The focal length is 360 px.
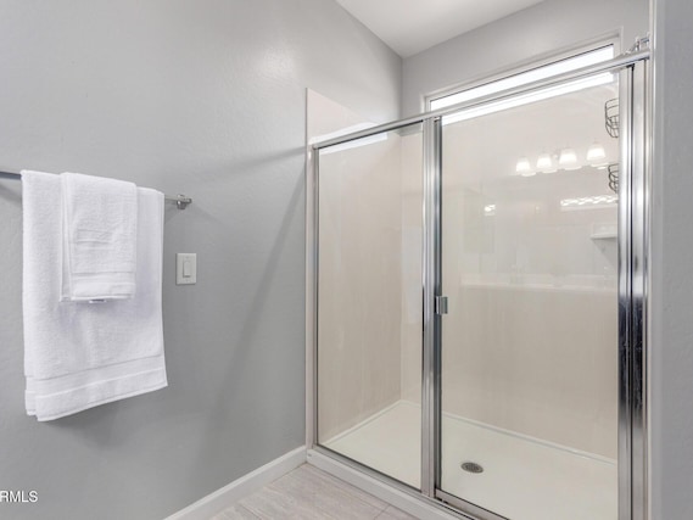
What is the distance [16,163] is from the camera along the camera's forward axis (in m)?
1.04

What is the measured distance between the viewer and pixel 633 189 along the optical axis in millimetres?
1202

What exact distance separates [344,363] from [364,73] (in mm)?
1877

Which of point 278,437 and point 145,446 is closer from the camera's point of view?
point 145,446

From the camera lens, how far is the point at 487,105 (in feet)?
5.00

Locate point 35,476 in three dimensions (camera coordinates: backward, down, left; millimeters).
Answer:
(-1076, 654, 938)

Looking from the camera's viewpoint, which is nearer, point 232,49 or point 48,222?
point 48,222

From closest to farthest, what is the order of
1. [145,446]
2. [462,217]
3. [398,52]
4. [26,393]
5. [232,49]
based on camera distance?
[26,393]
[145,446]
[232,49]
[462,217]
[398,52]

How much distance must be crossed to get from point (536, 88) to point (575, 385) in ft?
5.03

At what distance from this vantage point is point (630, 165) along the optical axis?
4.00ft

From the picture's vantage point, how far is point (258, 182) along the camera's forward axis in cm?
172

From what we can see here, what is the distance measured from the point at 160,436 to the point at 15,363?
55cm

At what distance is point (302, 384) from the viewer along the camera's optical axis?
77.7 inches

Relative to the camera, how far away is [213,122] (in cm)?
153

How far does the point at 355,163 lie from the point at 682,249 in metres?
1.84

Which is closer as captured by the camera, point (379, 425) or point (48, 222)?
point (48, 222)

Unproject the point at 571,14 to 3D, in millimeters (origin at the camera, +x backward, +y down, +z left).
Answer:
(-2109, -1421, -1300)

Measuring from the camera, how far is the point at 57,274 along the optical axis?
1.03 m

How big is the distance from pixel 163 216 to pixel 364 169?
3.87 feet

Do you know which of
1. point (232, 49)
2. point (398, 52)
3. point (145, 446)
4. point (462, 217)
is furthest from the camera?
point (398, 52)

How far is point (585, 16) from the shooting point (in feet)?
6.80

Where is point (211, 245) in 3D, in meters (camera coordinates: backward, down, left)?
(-1.52, -0.06, 0.57)

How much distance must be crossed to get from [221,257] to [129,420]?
686 millimetres
